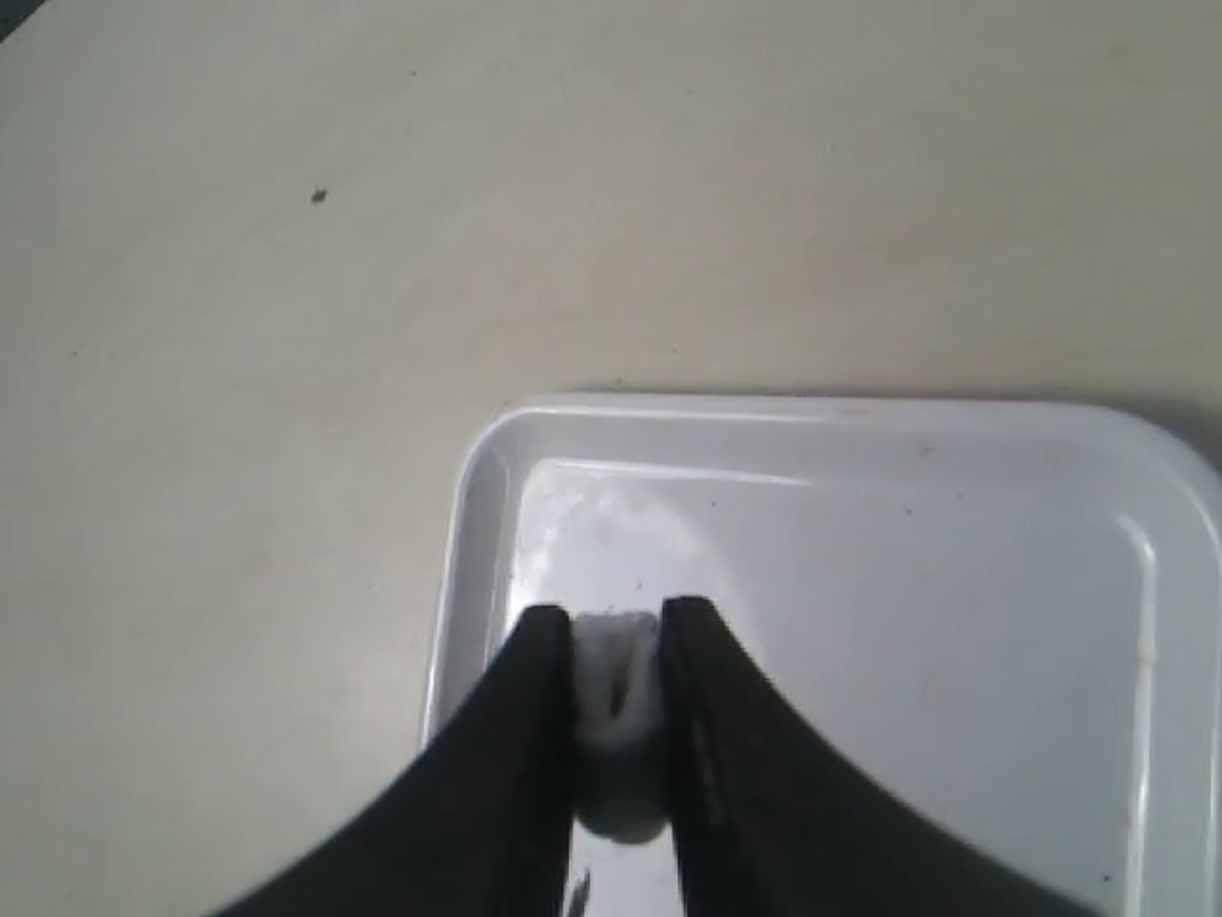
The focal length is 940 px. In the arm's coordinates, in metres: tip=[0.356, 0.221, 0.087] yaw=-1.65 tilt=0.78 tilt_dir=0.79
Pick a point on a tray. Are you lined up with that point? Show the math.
Tray: at (974, 583)
Going straight down, the gripper lands at: (900, 622)
Gap right in the picture ~ 0.015 m
Gap up in the picture ~ 0.009 m
Picture right, in the arm's axes = (cos(yaw), sin(yaw)) = (cos(-1.65), sin(-1.65)) = (-0.079, -0.997)
Picture up, in the arm's axes = (-sin(yaw), cos(yaw)) = (0.997, -0.079)
Move = gap right * picture right + gap up * picture up = 0.015 * (-0.079, -0.997) + 0.009 * (0.997, -0.079) = (0.008, -0.016) m
Target = tip + move = (0.356, 0.221) + (0.008, -0.016) = (0.364, 0.205) m
Length of the move = sqrt(0.008**2 + (-0.016)**2) = 0.018 m
Lined up (within 0.02 m)? 0.018 < 0.02, so yes
